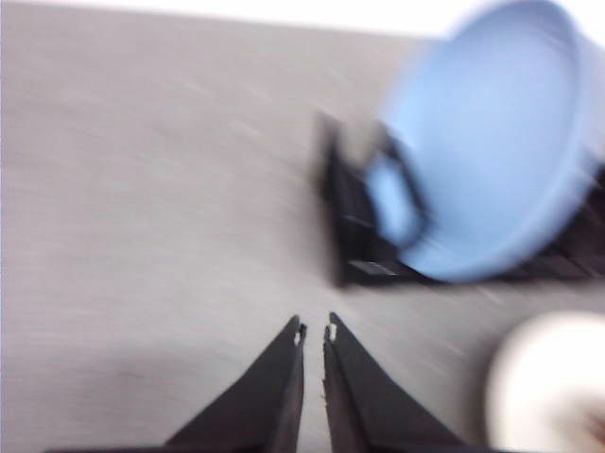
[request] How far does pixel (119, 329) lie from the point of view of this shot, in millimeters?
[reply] About 294 mm.
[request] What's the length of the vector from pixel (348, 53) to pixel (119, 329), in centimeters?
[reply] Somewhere around 50.1 cm.
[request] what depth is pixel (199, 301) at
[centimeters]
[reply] 31.7 cm.
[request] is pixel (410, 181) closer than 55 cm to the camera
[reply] yes
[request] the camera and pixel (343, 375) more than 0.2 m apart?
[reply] no
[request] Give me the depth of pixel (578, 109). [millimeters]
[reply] Estimated at 256 mm.
